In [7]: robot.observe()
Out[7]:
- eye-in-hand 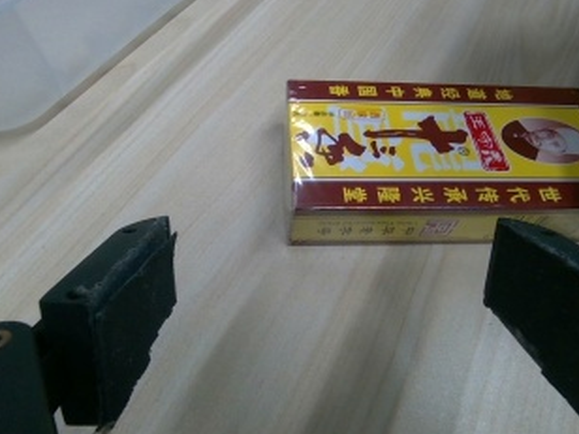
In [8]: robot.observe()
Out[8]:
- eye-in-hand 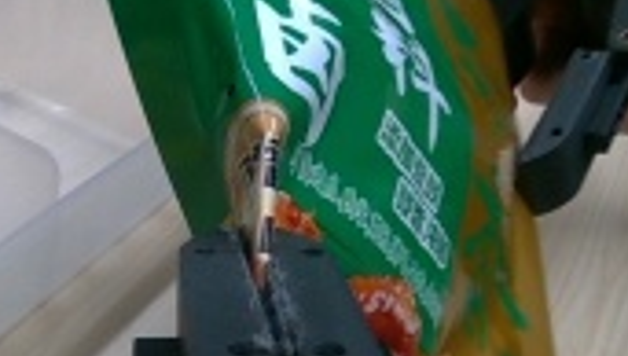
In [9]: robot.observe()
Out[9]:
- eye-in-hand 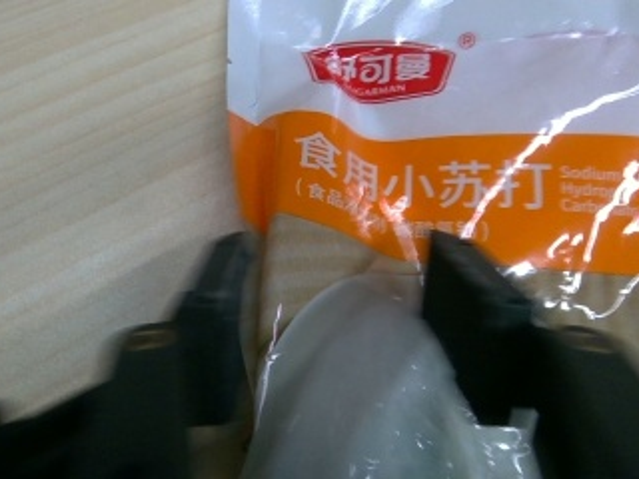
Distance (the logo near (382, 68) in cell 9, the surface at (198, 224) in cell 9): 64 mm.
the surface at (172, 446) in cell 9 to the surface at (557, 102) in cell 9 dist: 107 mm.
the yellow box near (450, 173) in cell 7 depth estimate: 135 mm.
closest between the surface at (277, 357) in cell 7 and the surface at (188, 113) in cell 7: The surface at (277, 357) in cell 7.
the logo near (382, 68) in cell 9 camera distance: 107 mm.
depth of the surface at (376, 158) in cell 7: 137 mm.
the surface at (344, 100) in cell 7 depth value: 151 mm.
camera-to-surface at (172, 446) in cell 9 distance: 49 mm.
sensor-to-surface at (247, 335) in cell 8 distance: 79 mm.
